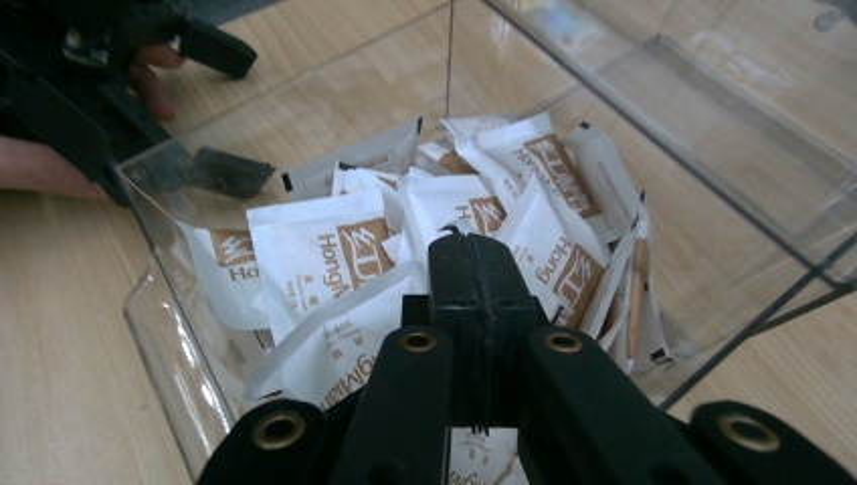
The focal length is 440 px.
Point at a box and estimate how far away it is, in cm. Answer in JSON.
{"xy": [712, 81], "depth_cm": 28.6}
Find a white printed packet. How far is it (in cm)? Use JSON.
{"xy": [320, 237], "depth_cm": 15.9}
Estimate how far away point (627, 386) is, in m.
0.06
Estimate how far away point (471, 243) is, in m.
0.12
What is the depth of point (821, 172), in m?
0.25
